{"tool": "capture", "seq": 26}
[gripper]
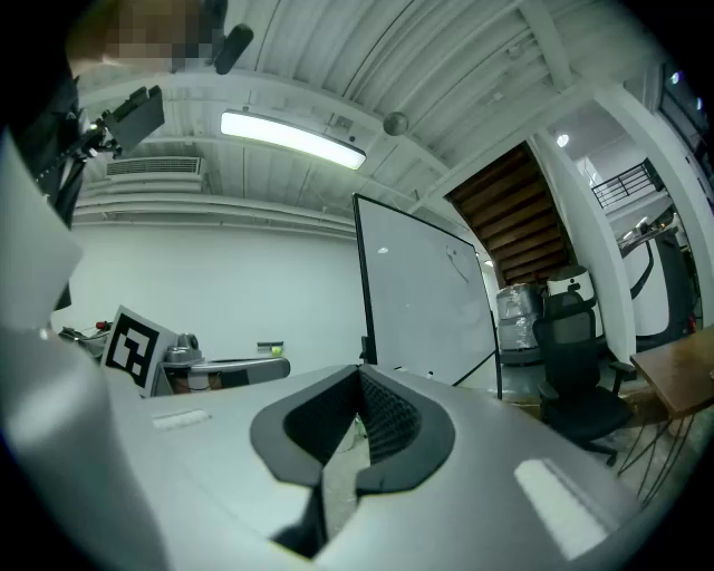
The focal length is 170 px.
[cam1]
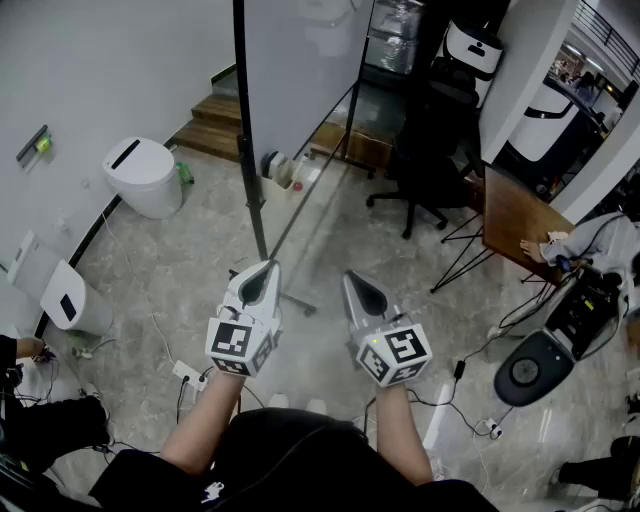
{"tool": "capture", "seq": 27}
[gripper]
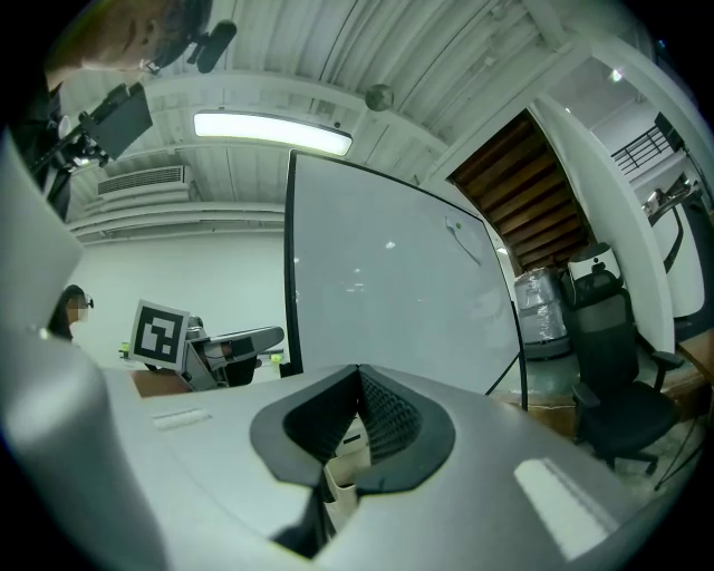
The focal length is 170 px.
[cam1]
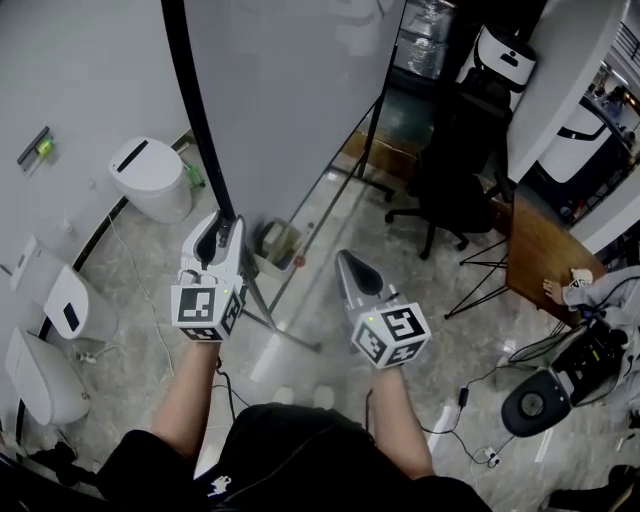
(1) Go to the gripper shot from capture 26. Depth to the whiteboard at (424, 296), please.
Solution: 0.72 m
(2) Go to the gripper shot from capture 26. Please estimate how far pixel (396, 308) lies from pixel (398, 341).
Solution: 0.12 m
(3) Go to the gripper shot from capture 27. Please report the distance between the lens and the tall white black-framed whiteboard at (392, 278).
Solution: 0.47 m
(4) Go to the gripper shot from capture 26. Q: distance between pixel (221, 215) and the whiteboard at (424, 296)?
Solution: 2.61 m
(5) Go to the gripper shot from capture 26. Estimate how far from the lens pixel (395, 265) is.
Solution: 0.68 m
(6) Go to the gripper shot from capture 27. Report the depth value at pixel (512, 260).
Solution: 2.17 m
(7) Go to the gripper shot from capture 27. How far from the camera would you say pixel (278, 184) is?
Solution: 1.76 m
